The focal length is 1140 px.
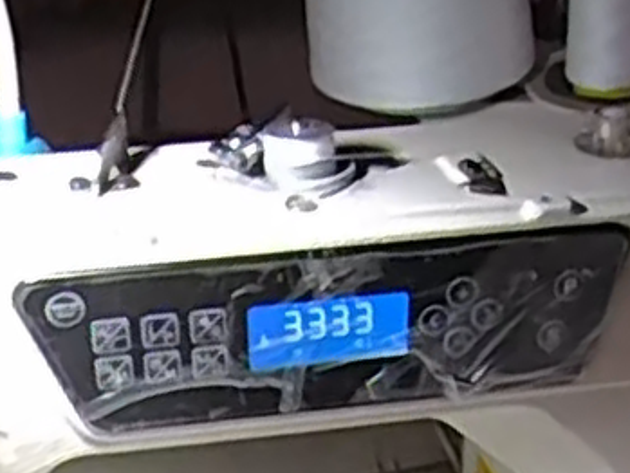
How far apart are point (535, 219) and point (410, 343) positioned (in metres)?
0.062

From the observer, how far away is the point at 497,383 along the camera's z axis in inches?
16.10

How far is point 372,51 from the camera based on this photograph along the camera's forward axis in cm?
74.0

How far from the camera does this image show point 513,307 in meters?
0.401

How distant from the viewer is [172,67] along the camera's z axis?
7.374 feet

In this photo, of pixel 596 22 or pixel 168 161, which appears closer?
pixel 168 161

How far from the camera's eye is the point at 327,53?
2.491 ft

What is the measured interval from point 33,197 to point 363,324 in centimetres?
12.0

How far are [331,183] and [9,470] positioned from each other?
0.487 ft

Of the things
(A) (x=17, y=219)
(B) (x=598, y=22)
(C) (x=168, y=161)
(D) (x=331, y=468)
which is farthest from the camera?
(B) (x=598, y=22)

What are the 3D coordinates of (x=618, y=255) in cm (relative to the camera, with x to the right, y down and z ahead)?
(10.8, 0.7, 40.0)

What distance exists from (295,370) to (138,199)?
0.079 metres

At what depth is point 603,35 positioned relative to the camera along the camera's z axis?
72.3cm

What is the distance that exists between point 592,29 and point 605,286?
1.195ft

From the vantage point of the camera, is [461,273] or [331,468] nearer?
[461,273]

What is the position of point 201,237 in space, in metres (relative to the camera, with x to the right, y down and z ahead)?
(-0.037, 0.001, 0.375)

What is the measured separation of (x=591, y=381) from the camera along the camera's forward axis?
0.419 meters

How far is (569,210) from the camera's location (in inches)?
15.55

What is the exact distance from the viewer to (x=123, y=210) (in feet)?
1.263

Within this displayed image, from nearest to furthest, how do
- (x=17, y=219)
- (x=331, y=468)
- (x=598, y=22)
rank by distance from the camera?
(x=17, y=219), (x=331, y=468), (x=598, y=22)

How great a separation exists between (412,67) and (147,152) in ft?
1.109

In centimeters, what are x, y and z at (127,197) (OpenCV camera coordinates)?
(-6.3, -1.3, 39.4)

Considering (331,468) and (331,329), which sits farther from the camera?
(331,468)
